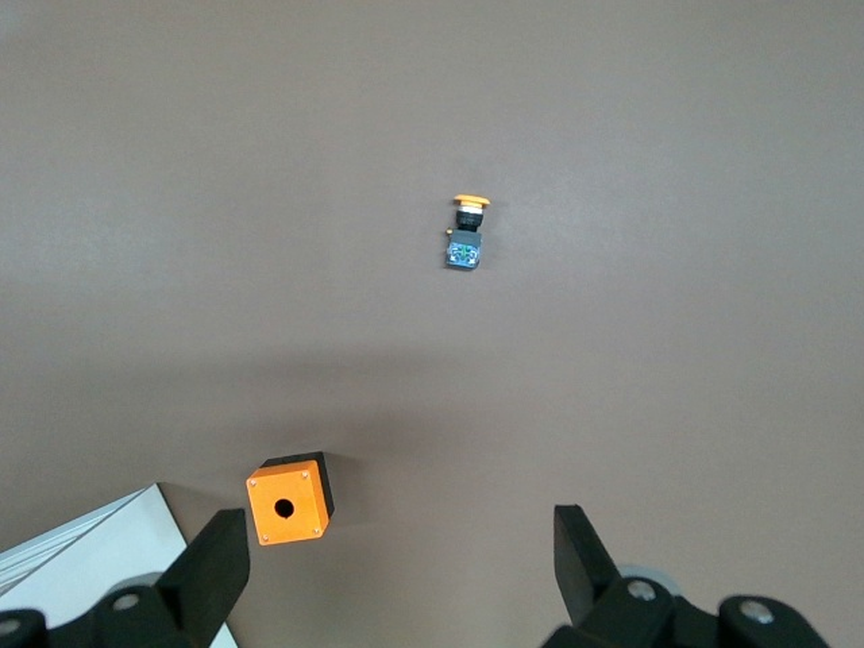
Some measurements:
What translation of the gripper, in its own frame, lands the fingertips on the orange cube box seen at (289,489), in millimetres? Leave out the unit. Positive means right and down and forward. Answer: [-143, 163, 385]
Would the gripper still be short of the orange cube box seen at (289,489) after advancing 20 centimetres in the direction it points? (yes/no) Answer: yes
